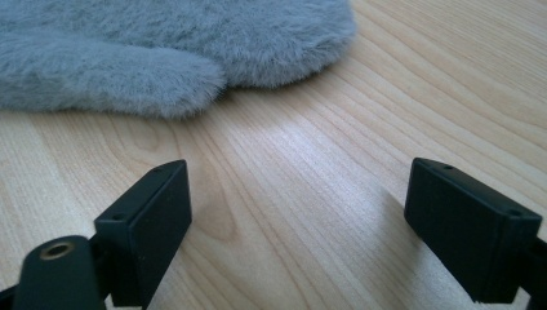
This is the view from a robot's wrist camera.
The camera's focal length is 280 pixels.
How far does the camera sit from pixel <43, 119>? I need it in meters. 0.12 m
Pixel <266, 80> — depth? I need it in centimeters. 12 cm
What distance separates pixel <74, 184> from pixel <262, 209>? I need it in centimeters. 7 cm
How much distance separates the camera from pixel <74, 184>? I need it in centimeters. 11 cm
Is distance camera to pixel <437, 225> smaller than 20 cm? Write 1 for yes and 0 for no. 1
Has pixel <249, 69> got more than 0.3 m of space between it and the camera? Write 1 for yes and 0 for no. 0
